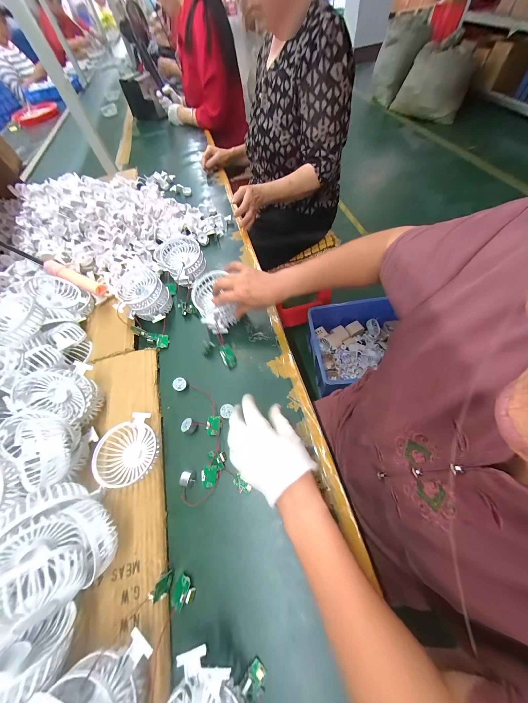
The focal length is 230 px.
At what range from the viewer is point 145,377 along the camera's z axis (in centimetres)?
43.0

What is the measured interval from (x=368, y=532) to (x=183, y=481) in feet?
1.004

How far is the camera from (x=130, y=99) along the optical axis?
123.6 cm

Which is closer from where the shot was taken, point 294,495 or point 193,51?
point 294,495

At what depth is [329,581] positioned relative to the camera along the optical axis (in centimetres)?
20.2

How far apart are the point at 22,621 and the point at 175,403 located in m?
0.260

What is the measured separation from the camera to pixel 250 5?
0.685m

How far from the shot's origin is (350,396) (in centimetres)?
49.8

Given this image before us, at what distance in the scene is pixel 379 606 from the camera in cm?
19.3

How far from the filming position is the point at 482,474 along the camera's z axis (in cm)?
17.9

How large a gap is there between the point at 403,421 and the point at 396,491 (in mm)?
82

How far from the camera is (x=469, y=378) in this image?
19.8cm

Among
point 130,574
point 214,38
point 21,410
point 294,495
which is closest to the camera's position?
point 294,495

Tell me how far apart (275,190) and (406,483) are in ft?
2.559

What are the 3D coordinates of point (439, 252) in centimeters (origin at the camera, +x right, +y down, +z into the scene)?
(20.3, -11.4, 26.4)

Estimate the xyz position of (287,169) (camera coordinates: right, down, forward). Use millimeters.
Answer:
(73, -552, 693)

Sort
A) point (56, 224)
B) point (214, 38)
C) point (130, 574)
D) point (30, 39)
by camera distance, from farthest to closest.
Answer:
point (214, 38) → point (30, 39) → point (56, 224) → point (130, 574)

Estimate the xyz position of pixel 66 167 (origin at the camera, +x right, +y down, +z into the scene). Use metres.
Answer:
(-0.831, -0.774, 0.961)

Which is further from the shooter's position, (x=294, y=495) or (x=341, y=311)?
(x=341, y=311)

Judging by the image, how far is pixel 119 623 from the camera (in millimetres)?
264

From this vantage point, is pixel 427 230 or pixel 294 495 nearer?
pixel 294 495

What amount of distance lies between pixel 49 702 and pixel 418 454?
0.386 m

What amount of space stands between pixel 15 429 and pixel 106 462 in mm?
129
